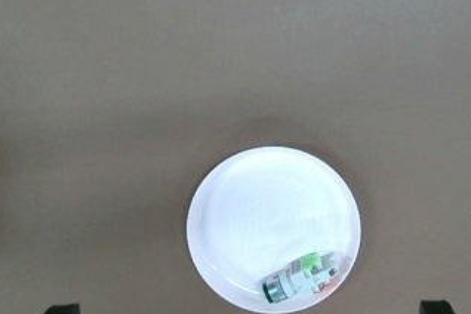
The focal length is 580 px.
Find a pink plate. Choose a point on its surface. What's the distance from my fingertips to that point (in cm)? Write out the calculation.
Where the fingertips would meet: at (251, 313), depth ≈ 16.4 cm
Pink plate: at (243, 221), depth ≈ 61.9 cm
Ahead = object depth - fingertip depth = 61.9 - 16.4 = 45.5 cm
Right of the fingertips ≈ -3.8 cm
Down from the fingertips ≈ 6.6 cm
Total distance = sqrt(ahead^2 + right^2 + down^2) = sqrt(45.5^2 + (-3.8)^2 + 6.6^2) = 46.1 cm
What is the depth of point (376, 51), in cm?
60.1
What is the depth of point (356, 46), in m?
0.601
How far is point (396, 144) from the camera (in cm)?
61.3
